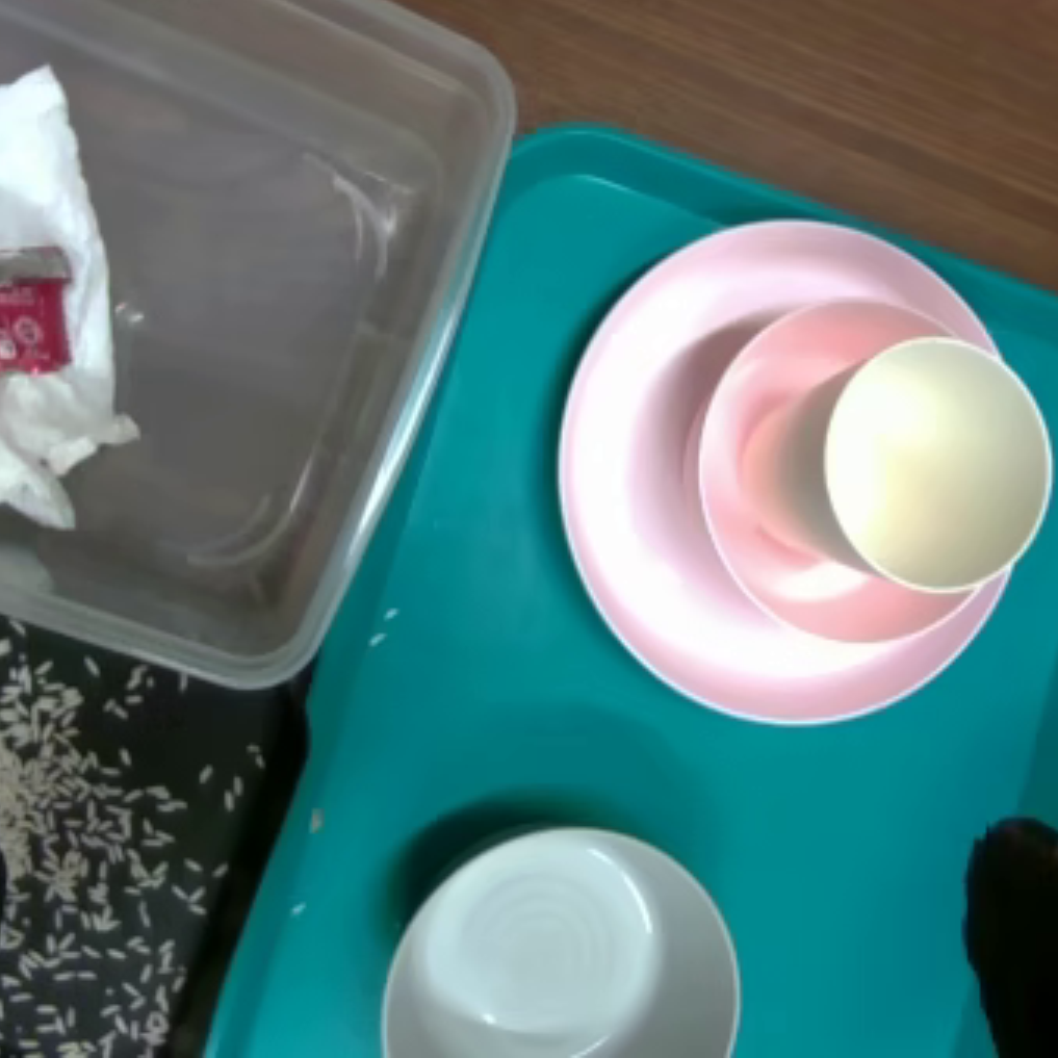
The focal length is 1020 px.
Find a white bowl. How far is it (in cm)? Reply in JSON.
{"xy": [566, 953], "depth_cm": 37.4}
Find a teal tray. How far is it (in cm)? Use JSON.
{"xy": [497, 728], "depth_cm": 37.5}
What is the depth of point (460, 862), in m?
0.370
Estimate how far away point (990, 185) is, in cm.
41.7
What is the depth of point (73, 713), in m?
0.350
